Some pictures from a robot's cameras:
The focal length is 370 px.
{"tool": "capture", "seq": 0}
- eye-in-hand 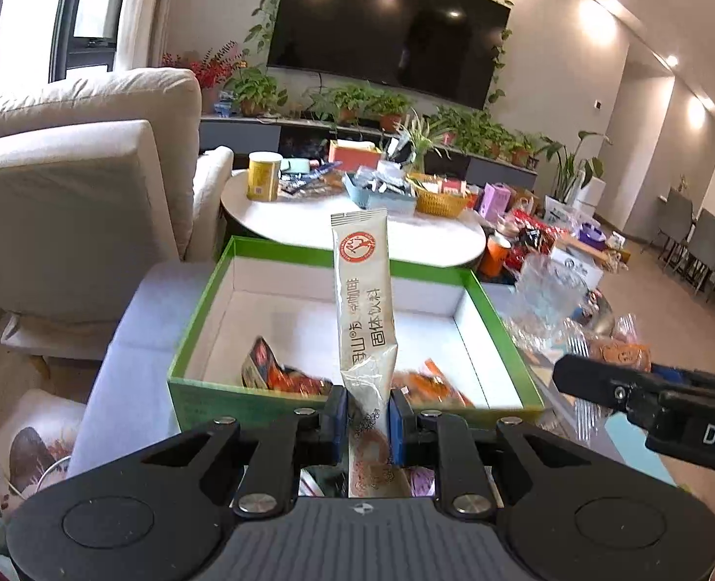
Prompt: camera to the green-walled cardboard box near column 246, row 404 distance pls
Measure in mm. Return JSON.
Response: {"result_mm": 216}

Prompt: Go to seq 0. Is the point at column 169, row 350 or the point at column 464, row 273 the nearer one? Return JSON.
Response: {"result": "point at column 169, row 350"}

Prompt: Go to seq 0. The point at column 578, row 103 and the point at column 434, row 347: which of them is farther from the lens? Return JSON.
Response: {"result": "point at column 578, row 103"}

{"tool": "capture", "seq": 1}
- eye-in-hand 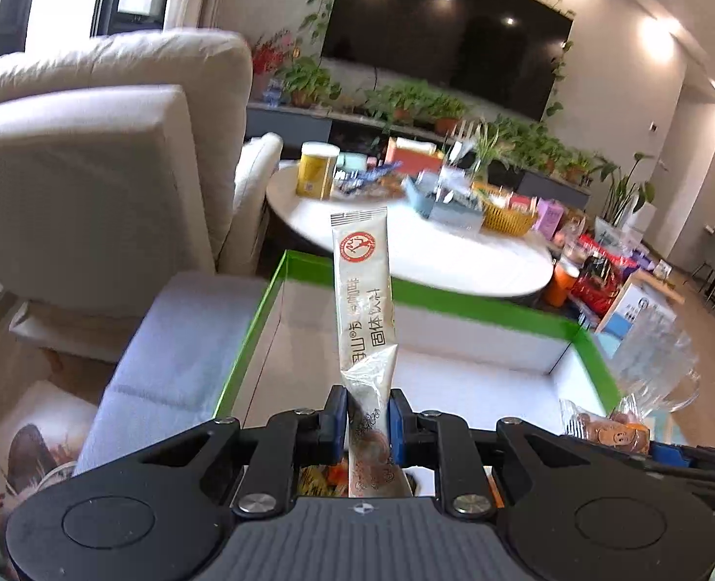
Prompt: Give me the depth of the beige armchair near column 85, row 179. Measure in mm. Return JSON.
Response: {"result_mm": 294}

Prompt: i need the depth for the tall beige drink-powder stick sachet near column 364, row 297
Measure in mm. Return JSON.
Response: {"result_mm": 155}

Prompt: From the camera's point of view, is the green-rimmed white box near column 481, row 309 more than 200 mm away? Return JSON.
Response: {"result": true}

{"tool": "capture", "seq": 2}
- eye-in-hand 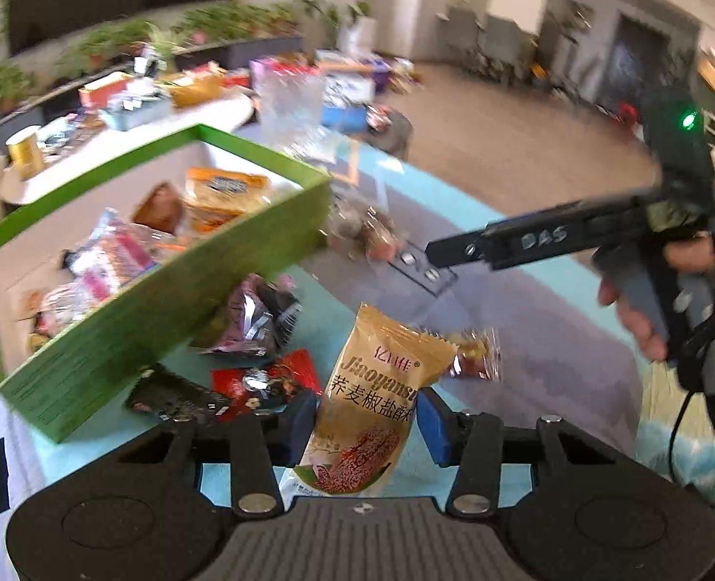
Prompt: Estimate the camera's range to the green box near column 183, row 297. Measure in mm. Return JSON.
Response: {"result_mm": 216}

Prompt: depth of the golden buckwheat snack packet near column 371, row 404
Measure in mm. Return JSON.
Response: {"result_mm": 127}

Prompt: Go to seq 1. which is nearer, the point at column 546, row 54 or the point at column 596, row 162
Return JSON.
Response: {"result": "point at column 546, row 54"}

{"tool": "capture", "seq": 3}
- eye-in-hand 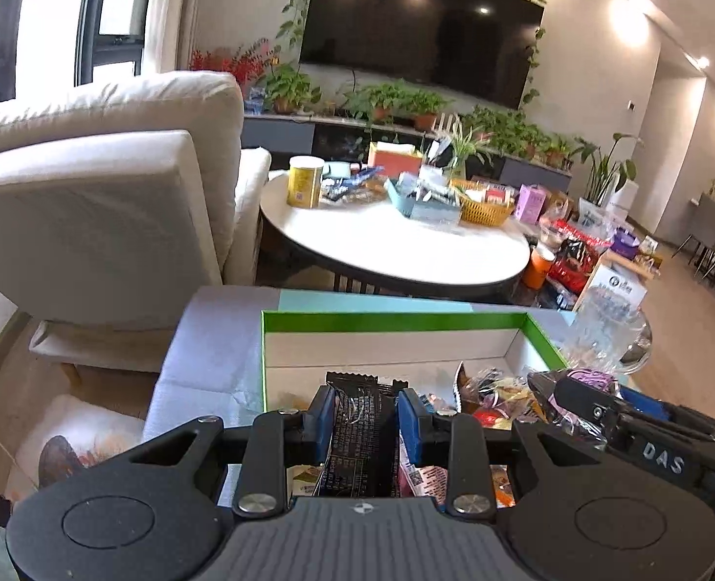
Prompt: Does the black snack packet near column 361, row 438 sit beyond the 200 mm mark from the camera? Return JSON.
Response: {"result": false}

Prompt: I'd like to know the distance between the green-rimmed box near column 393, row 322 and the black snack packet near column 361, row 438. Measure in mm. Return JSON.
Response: {"result_mm": 204}

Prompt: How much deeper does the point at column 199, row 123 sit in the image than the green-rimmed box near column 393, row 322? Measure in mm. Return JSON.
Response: {"result_mm": 91}

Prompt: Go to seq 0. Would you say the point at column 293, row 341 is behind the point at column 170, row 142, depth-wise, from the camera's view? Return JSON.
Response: {"result": false}

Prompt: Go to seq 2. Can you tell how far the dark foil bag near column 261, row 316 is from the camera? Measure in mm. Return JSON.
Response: {"result_mm": 217}

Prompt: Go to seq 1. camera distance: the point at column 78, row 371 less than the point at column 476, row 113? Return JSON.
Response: {"result": true}

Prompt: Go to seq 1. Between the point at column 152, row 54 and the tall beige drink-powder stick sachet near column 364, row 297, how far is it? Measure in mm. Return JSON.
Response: {"result_mm": 386}

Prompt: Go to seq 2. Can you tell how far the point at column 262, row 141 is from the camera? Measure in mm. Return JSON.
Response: {"result_mm": 431}

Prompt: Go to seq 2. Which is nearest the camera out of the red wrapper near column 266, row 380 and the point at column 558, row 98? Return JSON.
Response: {"result": "red wrapper near column 266, row 380"}

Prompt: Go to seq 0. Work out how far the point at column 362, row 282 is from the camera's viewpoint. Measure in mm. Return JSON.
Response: {"result_mm": 154}

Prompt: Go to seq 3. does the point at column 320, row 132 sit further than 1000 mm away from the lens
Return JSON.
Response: {"result": true}

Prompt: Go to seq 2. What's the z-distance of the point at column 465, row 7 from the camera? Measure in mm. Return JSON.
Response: {"result_mm": 3359}

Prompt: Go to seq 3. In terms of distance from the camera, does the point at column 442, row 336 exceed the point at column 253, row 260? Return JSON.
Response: {"result": false}

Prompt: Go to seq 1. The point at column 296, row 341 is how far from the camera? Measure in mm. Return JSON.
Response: {"result_mm": 285}

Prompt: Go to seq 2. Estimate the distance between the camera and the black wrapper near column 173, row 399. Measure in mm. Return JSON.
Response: {"result_mm": 191}

